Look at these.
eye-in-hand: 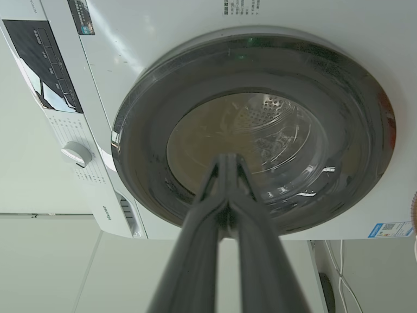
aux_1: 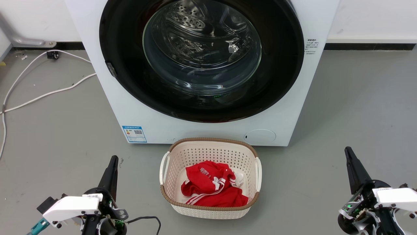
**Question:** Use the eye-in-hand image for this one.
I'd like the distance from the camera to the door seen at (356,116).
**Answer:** Roughly 15.7 inches from the viewpoint.

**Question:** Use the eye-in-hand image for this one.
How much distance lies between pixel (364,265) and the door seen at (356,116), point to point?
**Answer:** About 34.1 inches, straight-line.

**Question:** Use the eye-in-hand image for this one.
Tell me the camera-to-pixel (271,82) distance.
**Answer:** The depth is 14.8 inches.

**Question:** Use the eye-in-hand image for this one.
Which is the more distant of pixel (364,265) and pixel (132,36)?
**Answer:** Pixel (364,265), I'd say.

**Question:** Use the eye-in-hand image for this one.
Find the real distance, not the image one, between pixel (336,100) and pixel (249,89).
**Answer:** ~5.1 inches

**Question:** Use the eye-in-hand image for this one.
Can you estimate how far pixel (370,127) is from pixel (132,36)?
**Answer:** It's about 15.1 inches.

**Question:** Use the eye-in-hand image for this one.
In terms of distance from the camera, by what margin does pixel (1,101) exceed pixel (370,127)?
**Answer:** My estimate is 33.3 inches.

